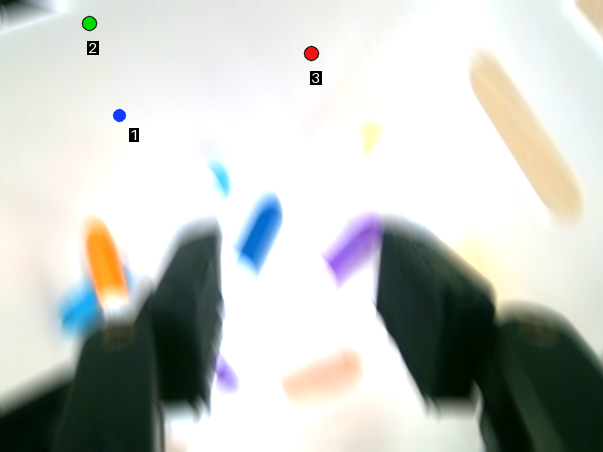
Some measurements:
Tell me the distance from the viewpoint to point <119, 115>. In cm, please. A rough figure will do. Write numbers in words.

Twenty-one centimetres

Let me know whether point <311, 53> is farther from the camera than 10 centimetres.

Yes

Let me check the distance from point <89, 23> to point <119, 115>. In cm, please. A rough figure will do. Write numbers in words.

Five centimetres

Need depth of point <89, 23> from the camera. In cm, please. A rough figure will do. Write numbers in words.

Sixteen centimetres

